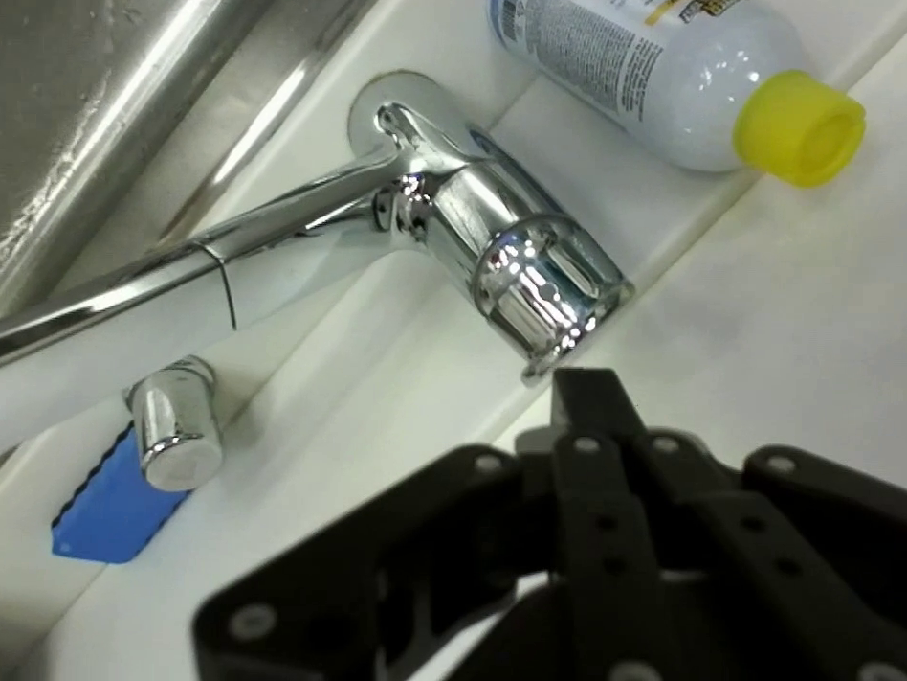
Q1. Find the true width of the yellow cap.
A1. ~4.0 centimeters

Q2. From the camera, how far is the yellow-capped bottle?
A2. ~25.1 centimeters

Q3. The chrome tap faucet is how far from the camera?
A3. ~29.3 centimeters

